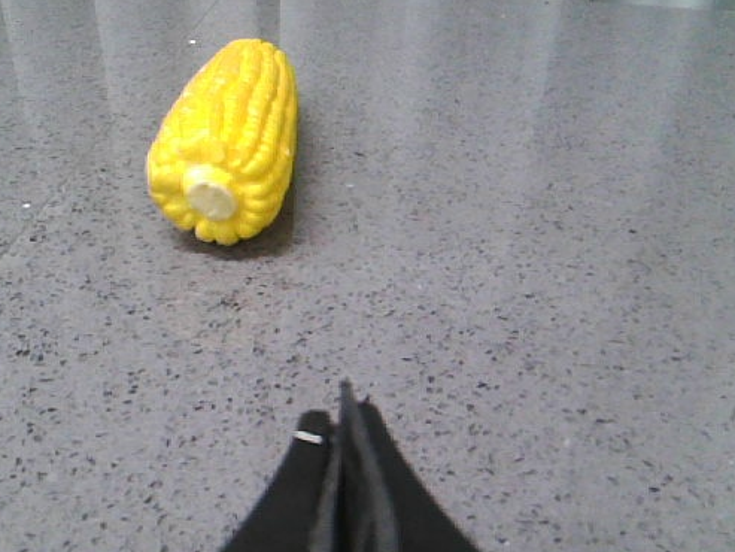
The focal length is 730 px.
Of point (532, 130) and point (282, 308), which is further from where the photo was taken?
point (532, 130)

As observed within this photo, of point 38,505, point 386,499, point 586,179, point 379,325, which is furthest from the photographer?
point 586,179

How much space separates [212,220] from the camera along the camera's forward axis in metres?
0.251

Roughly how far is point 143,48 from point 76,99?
9.6 cm

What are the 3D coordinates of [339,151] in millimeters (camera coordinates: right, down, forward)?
(-14, -60, 350)

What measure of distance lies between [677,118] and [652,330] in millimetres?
215

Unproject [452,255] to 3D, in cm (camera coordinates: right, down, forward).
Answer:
(3.2, -0.8, 27.7)

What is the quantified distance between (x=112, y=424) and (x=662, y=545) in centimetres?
13.9

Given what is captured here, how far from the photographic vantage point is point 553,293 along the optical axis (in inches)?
10.30

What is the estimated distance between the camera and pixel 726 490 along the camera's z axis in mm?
194

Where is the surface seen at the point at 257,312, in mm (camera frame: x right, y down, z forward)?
(-36, 12, 239)

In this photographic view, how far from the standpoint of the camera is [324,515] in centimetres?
8.2

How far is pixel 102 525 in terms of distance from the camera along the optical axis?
0.167 m

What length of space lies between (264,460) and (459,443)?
5.2cm

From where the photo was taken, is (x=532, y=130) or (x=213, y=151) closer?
(x=213, y=151)

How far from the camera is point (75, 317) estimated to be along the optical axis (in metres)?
0.229

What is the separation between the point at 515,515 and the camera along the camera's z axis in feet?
0.592

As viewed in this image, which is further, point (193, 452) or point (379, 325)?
point (379, 325)

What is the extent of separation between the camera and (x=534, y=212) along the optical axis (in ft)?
1.021

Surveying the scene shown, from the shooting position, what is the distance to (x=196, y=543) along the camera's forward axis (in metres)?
0.166

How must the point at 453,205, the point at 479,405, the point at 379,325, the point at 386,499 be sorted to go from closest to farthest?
the point at 386,499
the point at 479,405
the point at 379,325
the point at 453,205

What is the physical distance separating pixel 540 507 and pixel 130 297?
0.464 feet

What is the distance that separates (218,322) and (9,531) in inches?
3.42
